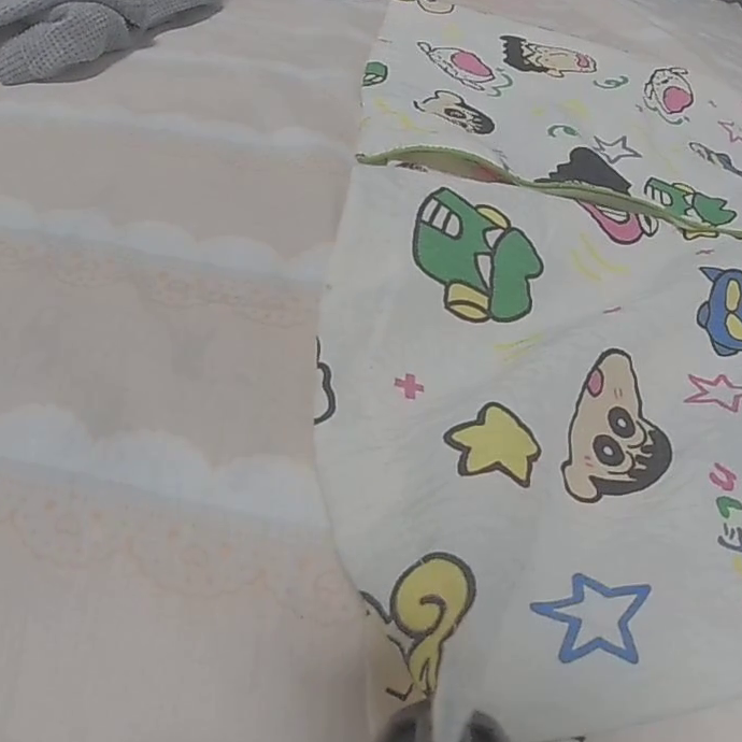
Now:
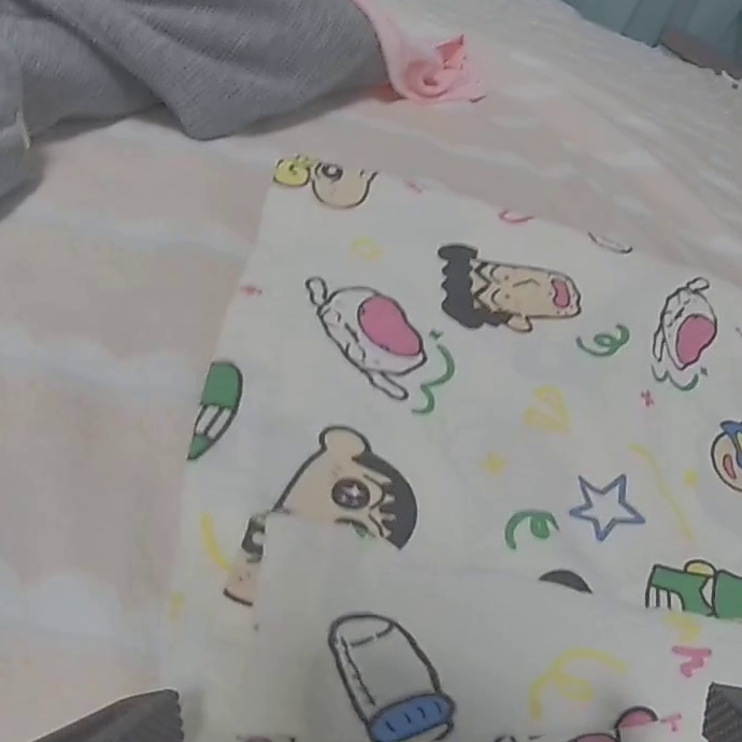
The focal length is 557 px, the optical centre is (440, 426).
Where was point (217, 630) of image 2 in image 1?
[385, 138]
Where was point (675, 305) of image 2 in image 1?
[660, 77]
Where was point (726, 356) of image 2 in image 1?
[701, 114]
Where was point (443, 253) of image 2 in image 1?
[504, 38]
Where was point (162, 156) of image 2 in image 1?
[304, 1]
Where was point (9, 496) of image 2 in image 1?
[247, 106]
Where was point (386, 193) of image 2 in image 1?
[464, 12]
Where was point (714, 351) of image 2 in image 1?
[692, 109]
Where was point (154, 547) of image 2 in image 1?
[340, 126]
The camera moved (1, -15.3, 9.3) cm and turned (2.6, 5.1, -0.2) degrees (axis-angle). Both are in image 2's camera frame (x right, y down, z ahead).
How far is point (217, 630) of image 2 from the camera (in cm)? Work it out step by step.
In image 1: (385, 138)
Lens distortion: too large to triangulate
Depth by eye ≈ 11.8 cm
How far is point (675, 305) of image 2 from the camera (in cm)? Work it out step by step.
In image 1: (660, 77)
Lens distortion: too large to triangulate
Depth by eye ≈ 23.9 cm
